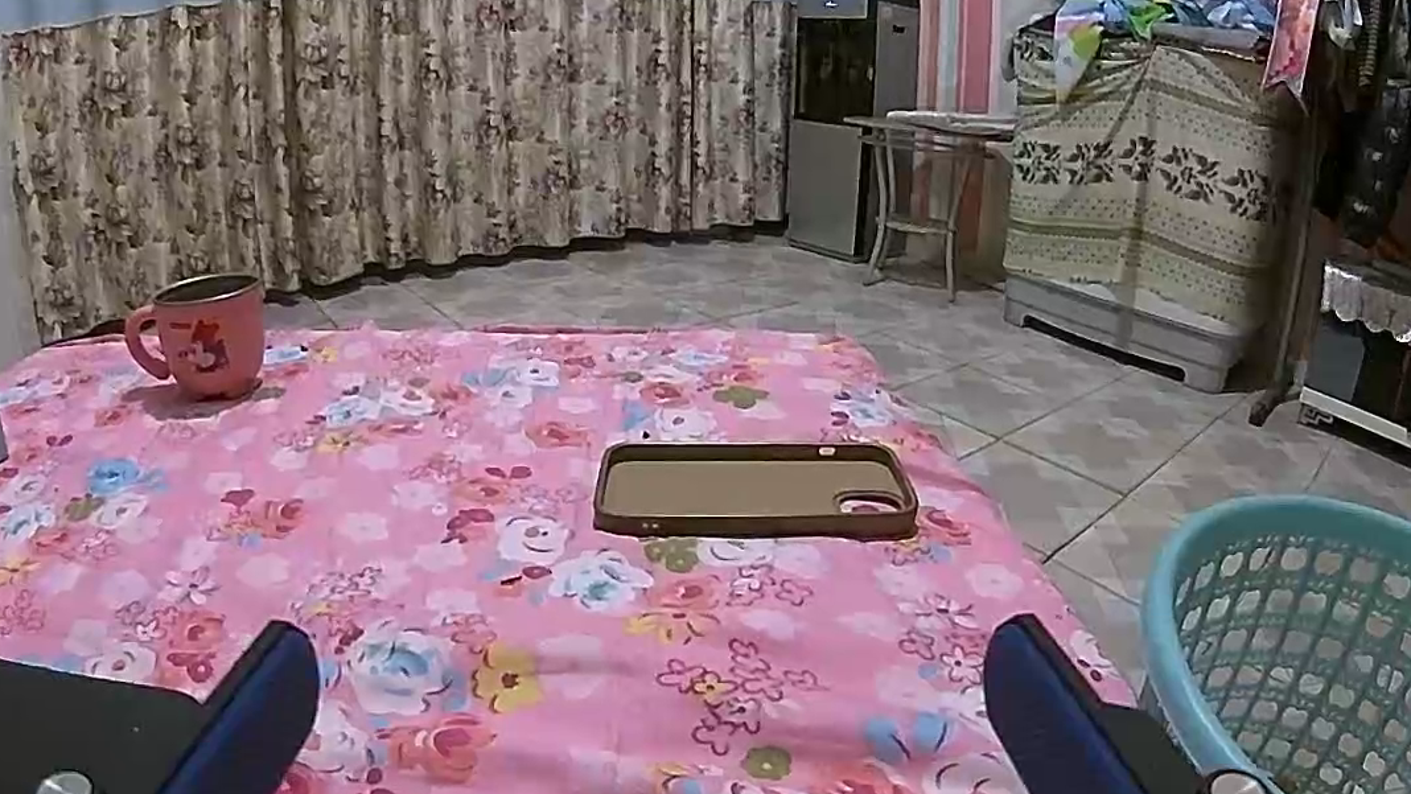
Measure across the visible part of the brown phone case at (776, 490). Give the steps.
Physical span: about 15.6 cm
Endpoints: (595, 489), (914, 491)
Apparent span = sqrt((914 - 595)^2 + (491 - 489)^2) = 319 px
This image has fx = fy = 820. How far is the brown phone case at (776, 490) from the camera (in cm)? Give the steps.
Distance = focal length * physical span / apparent span = 820 * 15.6 / 319 = 40.1 cm
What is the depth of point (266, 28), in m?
2.033
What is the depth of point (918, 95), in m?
2.809
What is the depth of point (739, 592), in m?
0.308
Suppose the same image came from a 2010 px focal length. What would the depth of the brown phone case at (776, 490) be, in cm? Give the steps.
Distance = focal length * physical span / apparent span = 2010 * 15.6 / 319 = 98.3 cm
